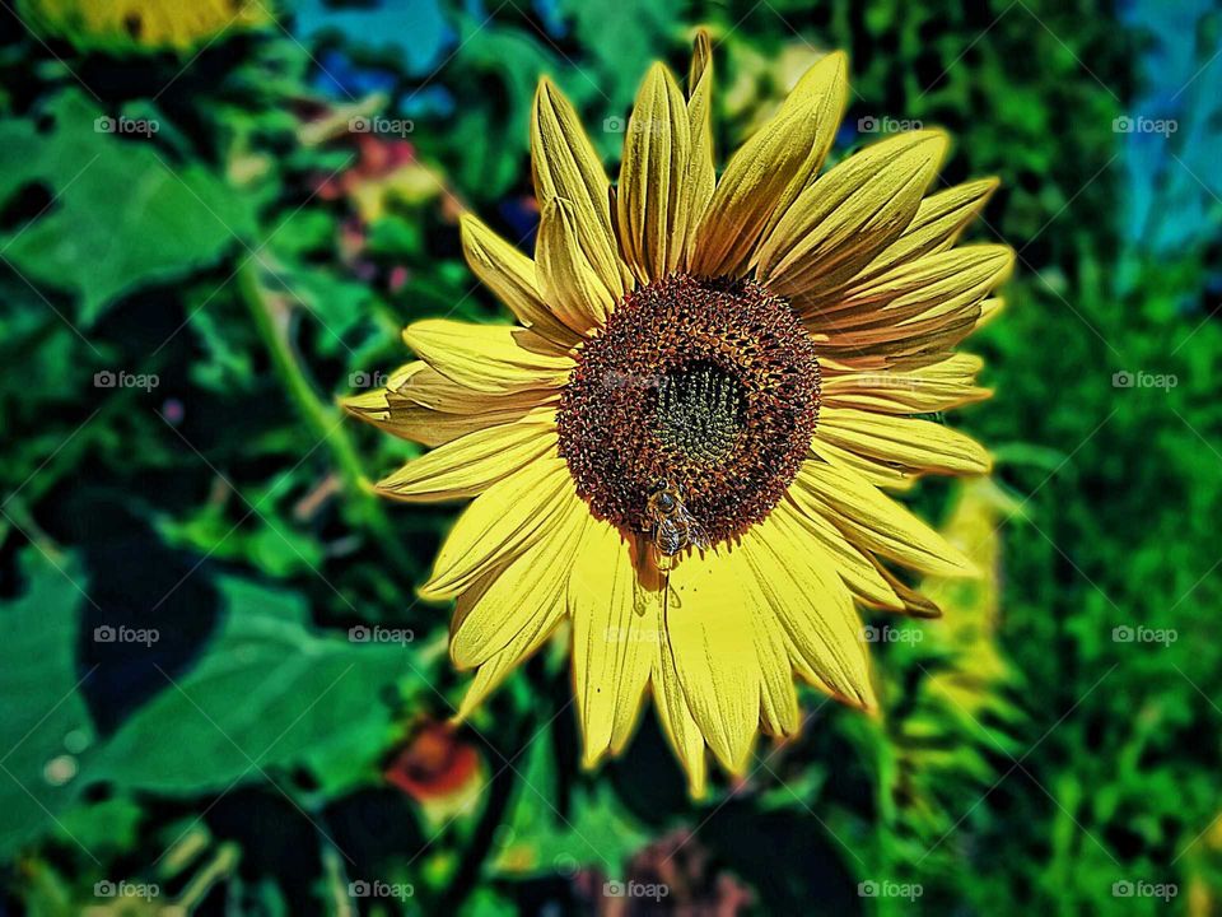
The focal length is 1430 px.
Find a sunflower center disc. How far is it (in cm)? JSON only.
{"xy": [693, 404], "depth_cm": 26.5}
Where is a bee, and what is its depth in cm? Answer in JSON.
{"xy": [671, 524], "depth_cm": 26.7}
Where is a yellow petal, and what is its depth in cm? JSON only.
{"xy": [609, 638], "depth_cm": 26.3}
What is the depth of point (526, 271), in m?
0.24
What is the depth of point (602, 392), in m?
0.26
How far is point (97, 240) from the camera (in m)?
0.28
